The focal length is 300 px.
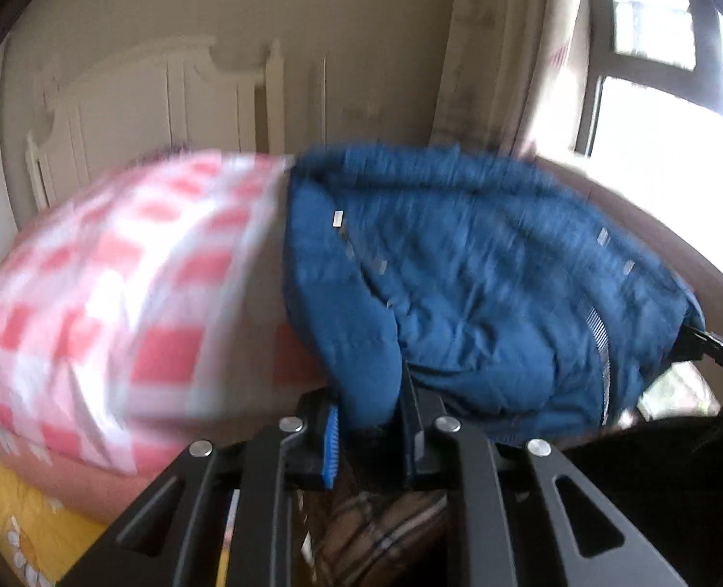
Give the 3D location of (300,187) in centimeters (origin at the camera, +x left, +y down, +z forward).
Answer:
(7.7, -13.2, 35.3)

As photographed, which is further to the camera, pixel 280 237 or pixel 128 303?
pixel 280 237

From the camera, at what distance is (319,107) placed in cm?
108.0

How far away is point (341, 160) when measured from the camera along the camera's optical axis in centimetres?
37.6

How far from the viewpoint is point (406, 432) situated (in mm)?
78

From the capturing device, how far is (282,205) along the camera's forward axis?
383mm

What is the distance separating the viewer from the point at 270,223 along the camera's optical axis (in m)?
0.336

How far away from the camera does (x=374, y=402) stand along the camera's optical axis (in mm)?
92

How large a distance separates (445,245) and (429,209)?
0.081 m

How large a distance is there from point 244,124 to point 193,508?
1.317 meters

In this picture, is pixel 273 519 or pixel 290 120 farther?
pixel 290 120

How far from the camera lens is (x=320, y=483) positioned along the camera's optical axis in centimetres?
6.4

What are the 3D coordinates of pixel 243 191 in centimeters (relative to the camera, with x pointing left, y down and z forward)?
(18.5, -15.9, 42.1)

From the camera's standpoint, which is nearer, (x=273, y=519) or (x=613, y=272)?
(x=273, y=519)

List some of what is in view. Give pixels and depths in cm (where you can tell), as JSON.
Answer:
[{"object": "bright window", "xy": [662, 73]}, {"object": "white headboard", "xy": [153, 102], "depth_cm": 84.3}, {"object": "plaid cloth", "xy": [371, 533], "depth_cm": 18.5}, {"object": "red-and-white checked cloth", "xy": [129, 276], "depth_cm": 22.1}, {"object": "blue padded jacket", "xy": [468, 286], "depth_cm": 21.7}, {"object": "yellow flowered sheet", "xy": [27, 533]}]

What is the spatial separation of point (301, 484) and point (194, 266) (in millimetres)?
256

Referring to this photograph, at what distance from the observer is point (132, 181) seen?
353 millimetres

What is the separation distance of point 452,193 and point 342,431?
0.360 m
